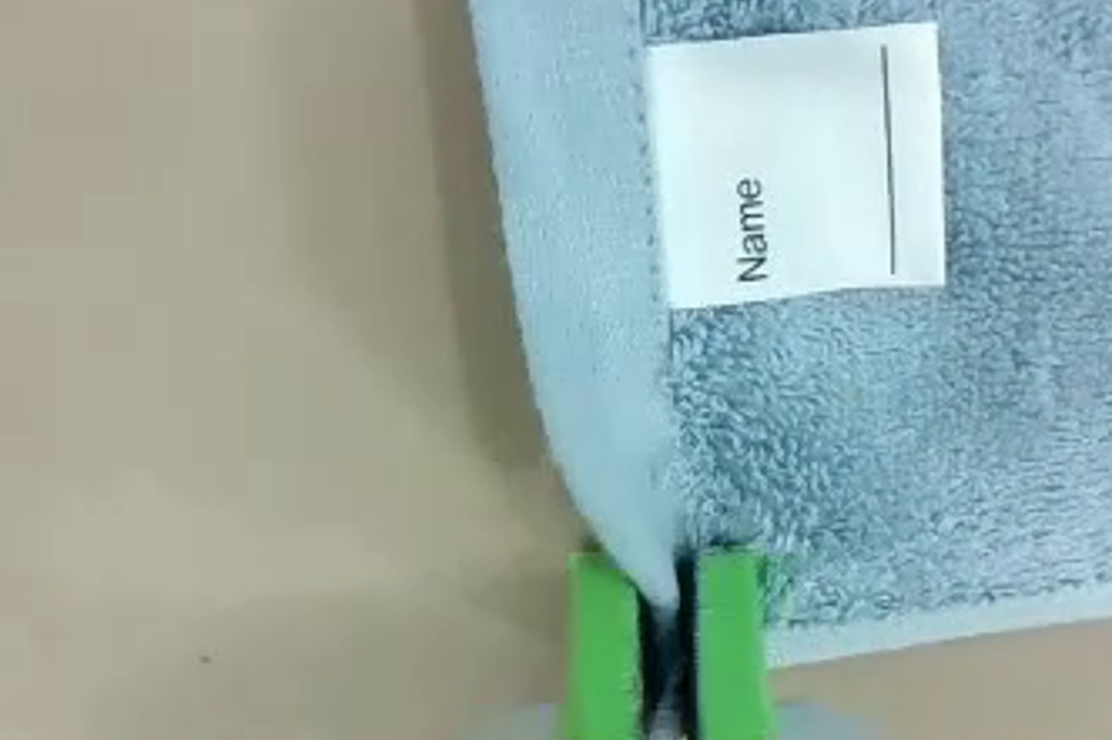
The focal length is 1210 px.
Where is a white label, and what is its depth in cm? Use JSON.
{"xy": [795, 142], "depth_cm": 13.6}
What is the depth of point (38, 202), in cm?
13.3
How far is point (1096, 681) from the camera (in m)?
0.171
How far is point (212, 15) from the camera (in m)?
0.126
